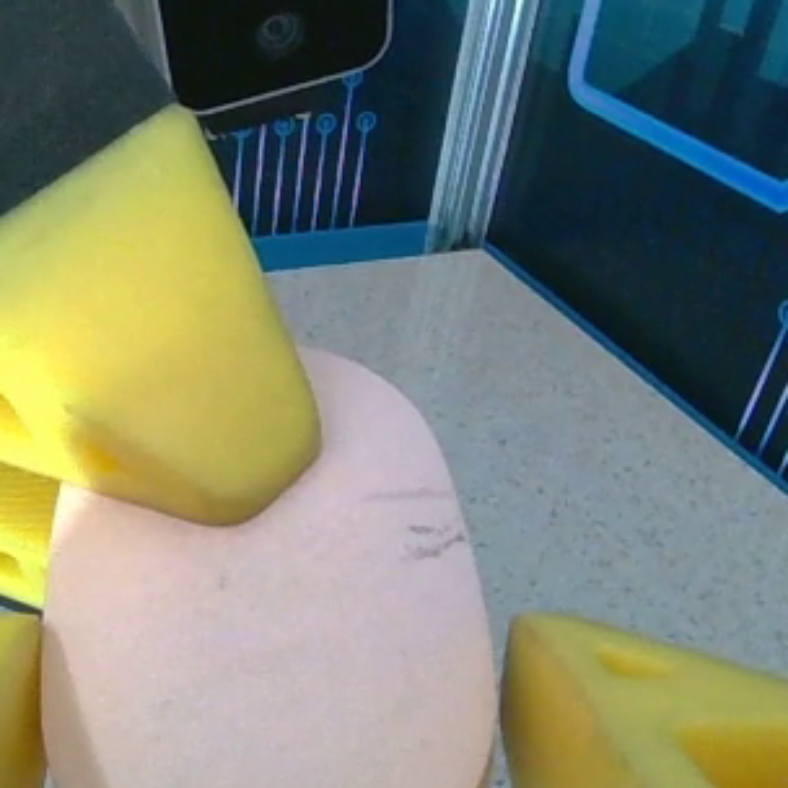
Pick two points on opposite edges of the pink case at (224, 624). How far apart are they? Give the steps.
Physical size: about 3.8 cm
Endpoints: (45, 624), (488, 624)
Apparent size = 488 - 45 = 443 px
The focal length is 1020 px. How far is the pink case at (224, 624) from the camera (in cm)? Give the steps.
Distance from the camera = focal length * physical size / apparent size = 1020 * 3.8 / 443 = 8.7 cm
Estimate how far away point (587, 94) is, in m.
0.77
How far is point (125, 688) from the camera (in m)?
0.08
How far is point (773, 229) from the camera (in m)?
0.63
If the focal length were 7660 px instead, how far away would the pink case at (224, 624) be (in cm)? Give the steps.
Distance from the camera = focal length * physical size / apparent size = 7660 * 3.8 / 443 = 65.7 cm
